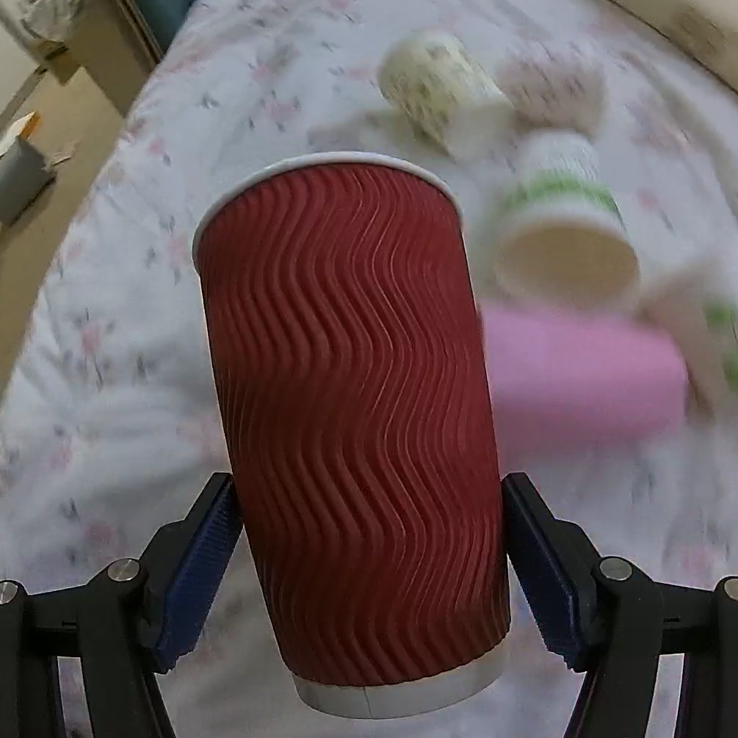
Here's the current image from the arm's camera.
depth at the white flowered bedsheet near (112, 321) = 10.4 in
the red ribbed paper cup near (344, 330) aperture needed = 2.5 in
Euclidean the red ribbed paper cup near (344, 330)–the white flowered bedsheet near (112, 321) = 9.3 in
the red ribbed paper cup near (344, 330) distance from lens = 3.7 in
